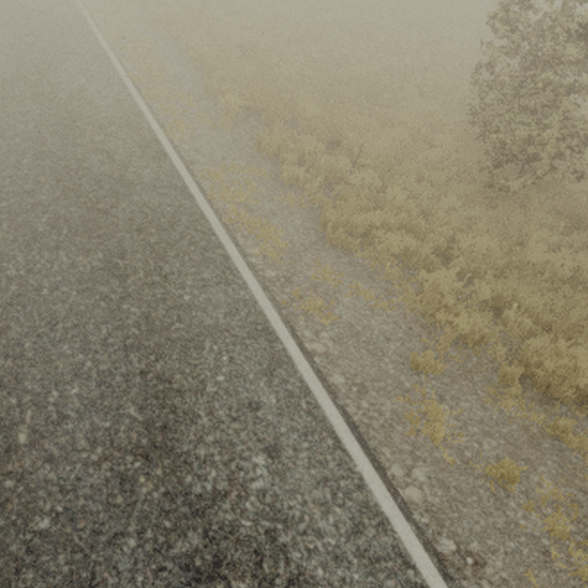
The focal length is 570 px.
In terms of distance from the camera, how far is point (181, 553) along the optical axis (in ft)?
15.8

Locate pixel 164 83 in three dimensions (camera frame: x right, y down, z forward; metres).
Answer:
(-3.16, -5.11, 13.22)

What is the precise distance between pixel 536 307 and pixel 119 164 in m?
6.79

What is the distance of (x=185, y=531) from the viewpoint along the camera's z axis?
497 centimetres

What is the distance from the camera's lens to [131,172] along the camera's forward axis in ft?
30.6

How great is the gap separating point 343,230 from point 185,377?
13.0ft

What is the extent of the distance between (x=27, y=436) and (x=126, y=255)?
3.07 m

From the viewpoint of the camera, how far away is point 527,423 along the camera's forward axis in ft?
24.1

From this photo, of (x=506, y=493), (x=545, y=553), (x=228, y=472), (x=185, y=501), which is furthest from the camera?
(x=506, y=493)

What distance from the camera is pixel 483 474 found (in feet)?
21.7

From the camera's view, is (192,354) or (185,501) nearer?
(185,501)

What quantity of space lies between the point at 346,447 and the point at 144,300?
2.91 meters

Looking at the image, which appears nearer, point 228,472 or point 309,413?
point 228,472

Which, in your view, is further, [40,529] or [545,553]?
[545,553]

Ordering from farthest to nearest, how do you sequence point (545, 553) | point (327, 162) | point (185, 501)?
point (327, 162), point (545, 553), point (185, 501)

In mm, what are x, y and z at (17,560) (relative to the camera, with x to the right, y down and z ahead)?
(-2195, 2101, 4377)

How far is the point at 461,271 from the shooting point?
9.39 metres

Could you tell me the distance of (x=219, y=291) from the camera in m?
7.55

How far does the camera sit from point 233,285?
25.4 ft

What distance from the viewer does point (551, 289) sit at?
9.58m

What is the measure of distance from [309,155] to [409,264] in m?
3.54

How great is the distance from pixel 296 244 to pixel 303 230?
1.54 feet

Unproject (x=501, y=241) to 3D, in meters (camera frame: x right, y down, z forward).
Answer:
(3.30, -0.92, 10.24)
